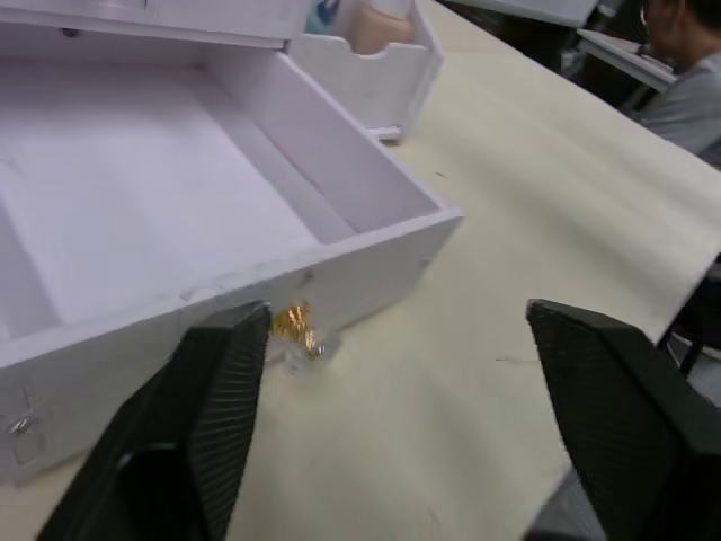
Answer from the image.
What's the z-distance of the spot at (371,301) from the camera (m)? 0.170 m
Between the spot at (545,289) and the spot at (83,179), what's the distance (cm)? 22.7 cm
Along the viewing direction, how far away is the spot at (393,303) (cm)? 19.5 cm
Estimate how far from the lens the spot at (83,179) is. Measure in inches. 6.5 in
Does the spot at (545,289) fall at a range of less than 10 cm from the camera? no
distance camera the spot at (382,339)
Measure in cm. 17.9 cm
